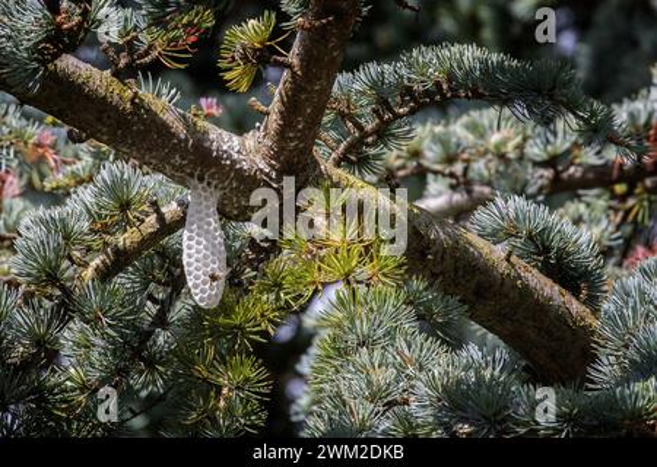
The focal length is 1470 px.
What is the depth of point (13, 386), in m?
0.817
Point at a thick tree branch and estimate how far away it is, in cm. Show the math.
Pixel: (498, 292)
Opposite edges: (326, 167), (589, 362)
Size in the image = √((589 − 326)² + (362 − 167)²) = 327 px
Actual size ≈ 20.0 cm
Depth = focal length × actual size / size in the image = 1470 × 20.0 / 327 = 89.9 cm
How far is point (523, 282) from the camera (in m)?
0.896
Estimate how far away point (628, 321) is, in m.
0.853
